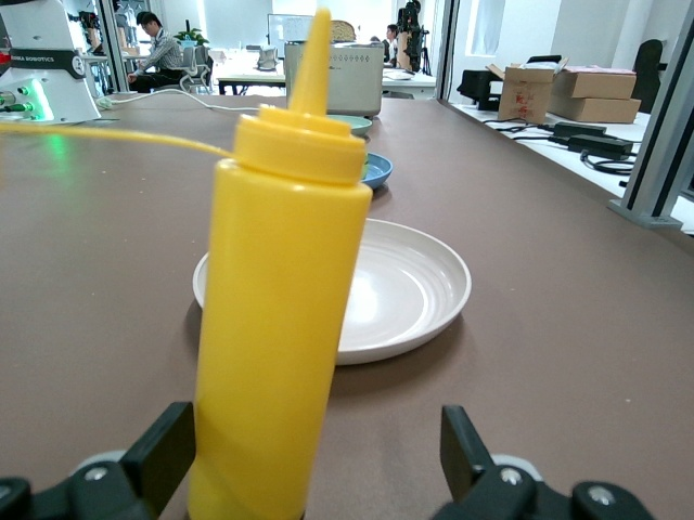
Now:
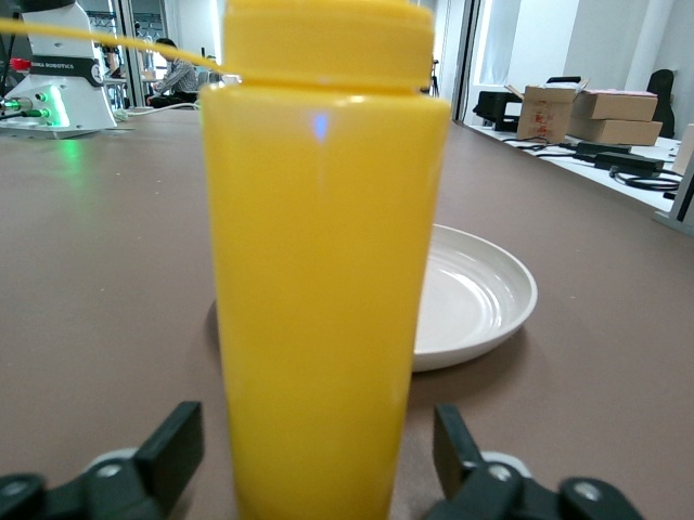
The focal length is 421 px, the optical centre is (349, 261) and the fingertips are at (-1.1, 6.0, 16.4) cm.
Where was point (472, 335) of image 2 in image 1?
[413, 328]
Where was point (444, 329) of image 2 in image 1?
[391, 324]
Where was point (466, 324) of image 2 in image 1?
[410, 318]
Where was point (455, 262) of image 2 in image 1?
[409, 259]
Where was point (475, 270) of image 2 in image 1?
[425, 266]
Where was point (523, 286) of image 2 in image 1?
[461, 282]
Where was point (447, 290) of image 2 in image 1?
[399, 286]
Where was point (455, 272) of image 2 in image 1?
[408, 268]
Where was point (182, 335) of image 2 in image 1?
[164, 334]
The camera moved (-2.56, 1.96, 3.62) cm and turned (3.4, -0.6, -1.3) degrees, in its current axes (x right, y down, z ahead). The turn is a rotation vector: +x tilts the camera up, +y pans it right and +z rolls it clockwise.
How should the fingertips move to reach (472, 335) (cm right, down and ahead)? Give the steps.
Match in image 1: (413, 328)
Lens distortion: small
Without the rotation = (413, 328) rotated by (-3.4, 0.6, 1.3) degrees = (416, 356)
Parallax in x = 416 − 472 = -56 px
Pixels from centre = 416 − 349 = 67 px
Depth = (focal length × move right − pixels from centre × move ahead) / parallax = (421 × (-2.56) − 67 × 3.62) / (-56) = (-1077.76 − 242.54) / (-56) = -1320.3 / (-56) = 23.6 cm
Right of the camera = (x − centre x) × depth / focal length = (472 − 349) × 23.6 / 421 = 6.9 cm
Down from the camera = (y − centre y) × depth / focal length = (335 − 261) × 23.6 / 421 = 4.1 cm
Offset = (right, down, depth) − fingertips = (6.9, 4.1, 23.6) − (-1.1, 6.0, 16.4) = (8.0, -1.9, 7.2) cm
Between the fingers? no
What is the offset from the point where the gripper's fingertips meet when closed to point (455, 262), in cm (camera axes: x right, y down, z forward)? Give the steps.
Match in image 1: (409, 259)
Lens distortion: small
Without the rotation = (409, 259) rotated by (-3.4, 0.6, 1.3) degrees = (413, 285)
Parallax in x = 413 − 455 = -42 px
Pixels from centre = 413 − 349 = 64 px
Depth = (focal length × move right − pixels from centre × move ahead) / parallax = (421 × (-2.56) − 64 × 3.62) / (-42) = (-1077.76 − 231.68) / (-42) = -1309.44 / (-42) = 31.2 cm
Right of the camera = (x − centre x) × depth / focal length = (455 − 349) × 31.2 / 421 = 7.9 cm
Down from the camera = (y − centre y) × depth / focal length = (262 − 261) × 31.2 / 421 = 0.1 cm
Offset = (right, down, depth) − fingertips = (7.9, 0.1, 31.2) − (-1.1, 6.0, 16.4) = (9.0, -5.9, 14.8) cm
Between the fingers? no
